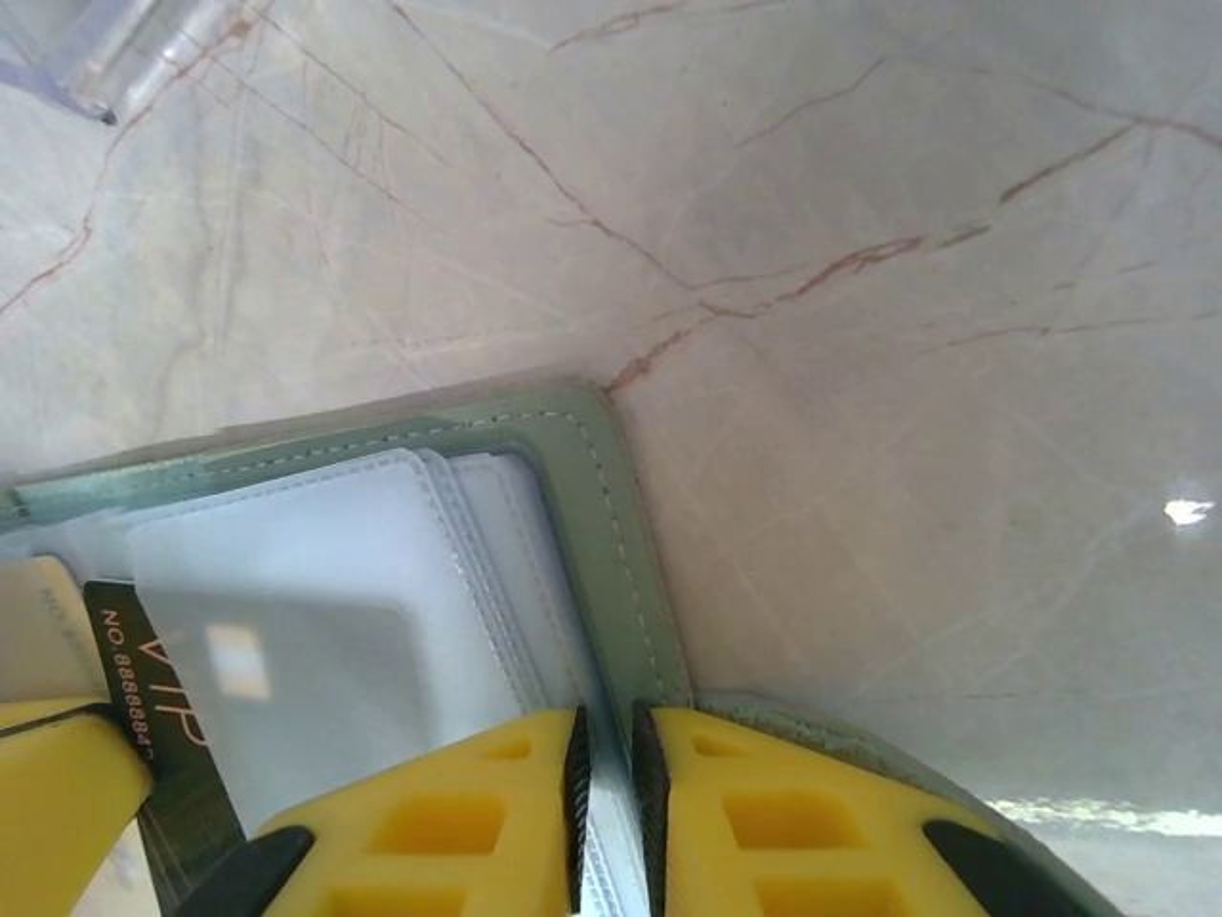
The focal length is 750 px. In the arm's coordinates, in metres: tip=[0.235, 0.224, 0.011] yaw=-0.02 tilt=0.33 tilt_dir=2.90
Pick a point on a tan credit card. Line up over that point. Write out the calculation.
Tan credit card: at (48, 650)
Going straight down, the gripper lands at: (613, 744)
Offset right in the image ≈ -0.098 m
Offset up in the image ≈ -0.006 m, ignoring height (the point only appears above the landing spot because of the viewpoint)
Image right, in the arm's axes = (cos(yaw), sin(yaw)) = (cos(-0.02), sin(-0.02)) = (1.000, -0.020)
Image up, in the arm's axes = (-sin(yaw), cos(yaw)) = (0.020, 1.000)
Move = offset right · image right + offset up · image up = -0.098 · (1.000, -0.020) + (-0.006) · (0.020, 1.000) = (-0.098, -0.004) m
Target = tip + move = (0.235, 0.224) + (-0.098, -0.004) = (0.137, 0.220) m
Length of the move = √((-0.098)² + (-0.004)²) = 0.098 m
Lined up before the move (within 0.02 m)? 0.098 ≥ 0.02, so no
